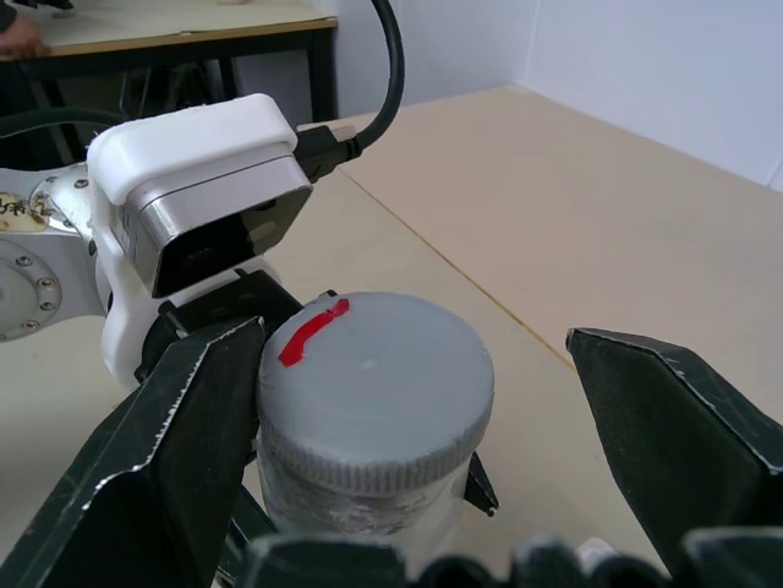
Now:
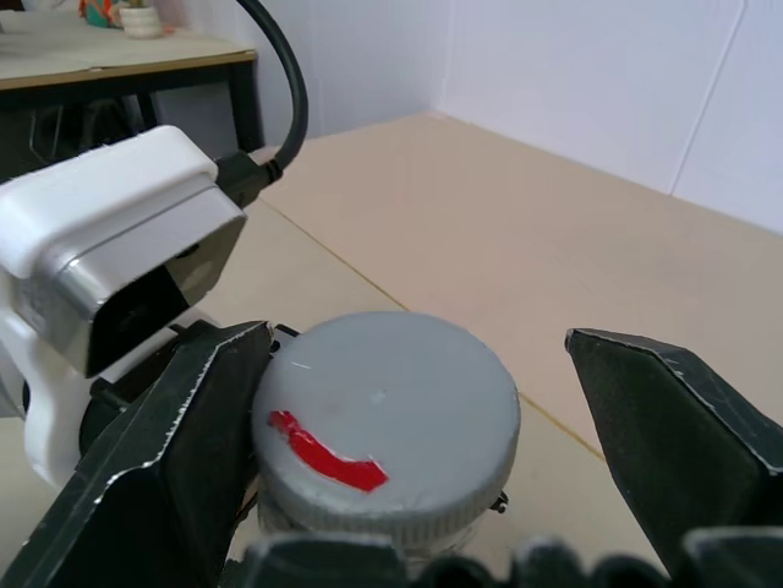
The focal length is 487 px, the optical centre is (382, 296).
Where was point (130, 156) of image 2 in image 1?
moved
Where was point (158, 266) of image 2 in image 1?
moved
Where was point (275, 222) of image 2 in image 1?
[349, 189]
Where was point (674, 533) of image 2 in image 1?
on the gripper
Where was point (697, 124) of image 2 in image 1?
out of view
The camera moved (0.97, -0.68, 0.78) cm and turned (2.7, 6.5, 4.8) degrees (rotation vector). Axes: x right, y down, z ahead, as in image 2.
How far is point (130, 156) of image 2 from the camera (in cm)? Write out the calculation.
In image 1: it moved, so can't triangulate
Estimated depth ≈ 10.2 cm
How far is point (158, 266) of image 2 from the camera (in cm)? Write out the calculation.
In image 1: it moved, so can't triangulate
Estimated depth ≈ 9.7 cm
